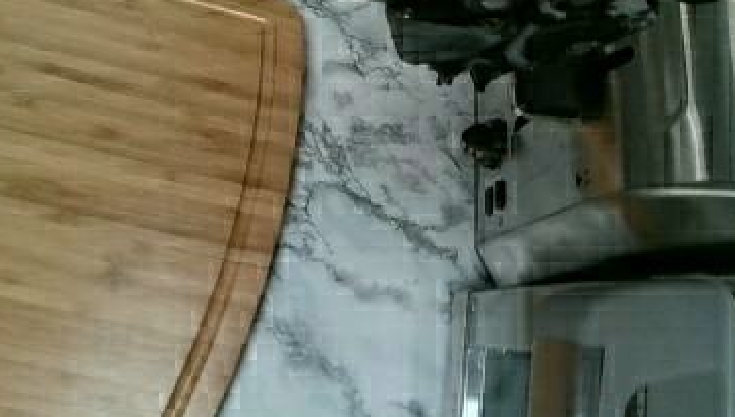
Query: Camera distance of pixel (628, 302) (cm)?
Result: 17.4 cm
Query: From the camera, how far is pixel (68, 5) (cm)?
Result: 36.3 cm
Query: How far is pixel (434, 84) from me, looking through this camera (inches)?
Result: 16.3 in
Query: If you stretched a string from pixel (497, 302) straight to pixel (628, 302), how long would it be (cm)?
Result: 12.7 cm
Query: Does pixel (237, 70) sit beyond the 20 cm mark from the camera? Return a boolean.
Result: true
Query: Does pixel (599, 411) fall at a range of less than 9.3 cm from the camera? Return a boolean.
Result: false
